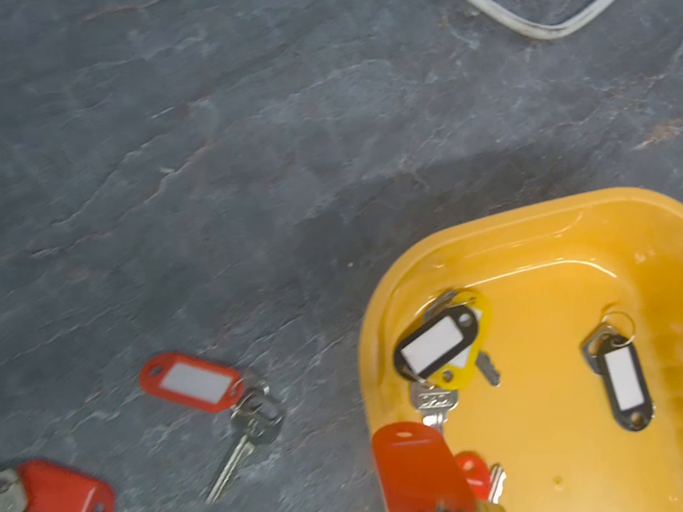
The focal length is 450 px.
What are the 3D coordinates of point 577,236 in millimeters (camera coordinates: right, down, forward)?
(121, -10, 210)

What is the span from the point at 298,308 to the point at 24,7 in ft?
0.695

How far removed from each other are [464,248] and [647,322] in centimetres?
11.8

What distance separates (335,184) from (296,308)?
0.066 meters

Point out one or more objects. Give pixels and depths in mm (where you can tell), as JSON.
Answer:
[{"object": "storage box", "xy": [600, 499], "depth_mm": 204}, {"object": "red-tagged key", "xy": [417, 473]}, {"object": "black-tagged key", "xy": [624, 376], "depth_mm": 210}]

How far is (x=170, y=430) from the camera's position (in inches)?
9.43

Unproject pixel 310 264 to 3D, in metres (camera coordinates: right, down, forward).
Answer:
(-0.014, 0.005, 0.246)

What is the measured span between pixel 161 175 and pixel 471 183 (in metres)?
0.165

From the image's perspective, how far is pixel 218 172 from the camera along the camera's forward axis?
0.261m

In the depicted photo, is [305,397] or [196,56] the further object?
[196,56]

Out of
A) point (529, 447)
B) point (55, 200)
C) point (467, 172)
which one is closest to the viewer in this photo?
point (529, 447)

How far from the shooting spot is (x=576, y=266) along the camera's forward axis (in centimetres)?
22.5

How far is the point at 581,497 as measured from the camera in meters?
0.206

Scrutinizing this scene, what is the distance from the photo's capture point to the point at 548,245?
219mm

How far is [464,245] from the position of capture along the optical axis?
185 millimetres

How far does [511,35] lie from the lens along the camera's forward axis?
0.845 ft

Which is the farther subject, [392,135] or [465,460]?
[392,135]

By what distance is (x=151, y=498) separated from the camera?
23.5 centimetres
